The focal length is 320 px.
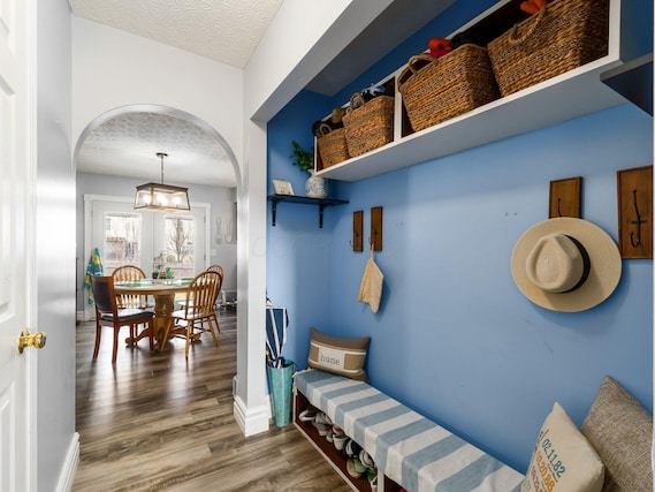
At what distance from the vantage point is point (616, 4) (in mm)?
847

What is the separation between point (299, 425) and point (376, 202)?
160cm

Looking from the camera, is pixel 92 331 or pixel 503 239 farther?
pixel 92 331

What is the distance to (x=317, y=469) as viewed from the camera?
1797 millimetres

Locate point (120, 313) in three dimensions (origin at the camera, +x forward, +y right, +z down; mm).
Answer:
(3674, -2410, 790)

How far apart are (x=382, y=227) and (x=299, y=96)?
3.89 feet

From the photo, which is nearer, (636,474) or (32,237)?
(636,474)

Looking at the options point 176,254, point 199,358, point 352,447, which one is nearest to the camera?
point 352,447

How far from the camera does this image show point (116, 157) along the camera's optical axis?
444 centimetres

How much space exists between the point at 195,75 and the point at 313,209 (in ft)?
3.85

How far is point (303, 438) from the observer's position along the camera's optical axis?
2.08 meters

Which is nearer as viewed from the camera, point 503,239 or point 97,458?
point 503,239

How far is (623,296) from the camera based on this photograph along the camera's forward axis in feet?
3.50

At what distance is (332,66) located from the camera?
213cm

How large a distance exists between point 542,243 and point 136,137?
412cm

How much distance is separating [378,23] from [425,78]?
0.69 m

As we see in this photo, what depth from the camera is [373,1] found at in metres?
1.07

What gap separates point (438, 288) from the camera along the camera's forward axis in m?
1.68

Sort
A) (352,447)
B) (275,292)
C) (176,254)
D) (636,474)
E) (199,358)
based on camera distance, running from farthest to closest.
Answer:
(176,254), (199,358), (275,292), (352,447), (636,474)

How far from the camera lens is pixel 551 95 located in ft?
3.33

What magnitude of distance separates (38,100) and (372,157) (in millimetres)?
1390

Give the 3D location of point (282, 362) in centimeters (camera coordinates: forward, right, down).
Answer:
(221, -31, 81)

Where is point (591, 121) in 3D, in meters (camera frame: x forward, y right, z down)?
(1.14, 0.93, -0.44)
